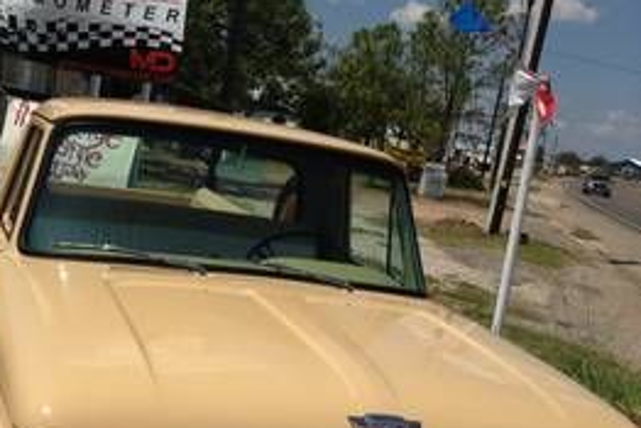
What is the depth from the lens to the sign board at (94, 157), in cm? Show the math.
Edges: (54, 155), (135, 164)
Actual span across the line of sight ~ 30.1 cm
Span in pixels = sqrt((135 - 54)**2 + (164 - 155)**2) = 81 px
Focal length ~ 1220 px
Depth = focal length * actual span / span in pixels = 1220 * 30.1 / 81 = 453.4 cm
